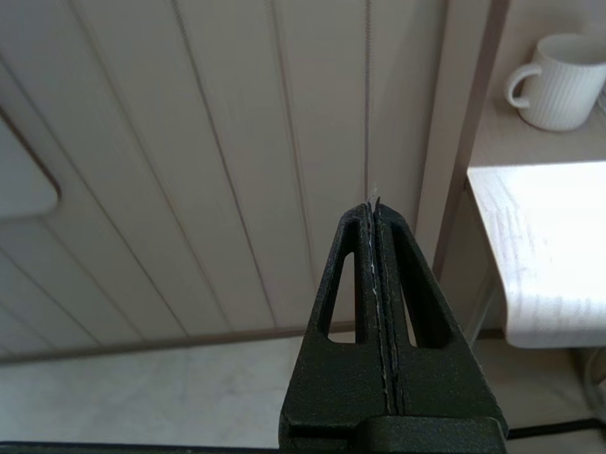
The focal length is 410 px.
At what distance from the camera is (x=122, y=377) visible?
121.4 cm

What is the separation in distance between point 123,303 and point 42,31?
725mm

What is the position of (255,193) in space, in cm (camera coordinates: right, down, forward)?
(-9.1, -6.4, 81.4)

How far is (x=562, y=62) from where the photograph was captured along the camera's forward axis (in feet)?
1.555

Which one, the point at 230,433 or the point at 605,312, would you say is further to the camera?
the point at 230,433

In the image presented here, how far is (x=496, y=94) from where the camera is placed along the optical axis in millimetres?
577

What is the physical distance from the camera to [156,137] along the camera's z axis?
71.3 cm

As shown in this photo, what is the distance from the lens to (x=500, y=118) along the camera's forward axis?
0.548 metres

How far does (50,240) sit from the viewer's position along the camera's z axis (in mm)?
917

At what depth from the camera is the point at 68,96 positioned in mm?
654

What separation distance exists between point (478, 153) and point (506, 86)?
4.21 inches

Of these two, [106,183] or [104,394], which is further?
[104,394]

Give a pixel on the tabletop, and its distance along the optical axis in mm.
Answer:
(593, 253), 389 mm

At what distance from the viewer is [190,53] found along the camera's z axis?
60.0cm

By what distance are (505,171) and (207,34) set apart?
0.436 metres

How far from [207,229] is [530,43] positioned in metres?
0.677

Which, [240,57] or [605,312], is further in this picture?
[240,57]

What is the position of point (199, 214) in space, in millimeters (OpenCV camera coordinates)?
(-210, -26, 860)
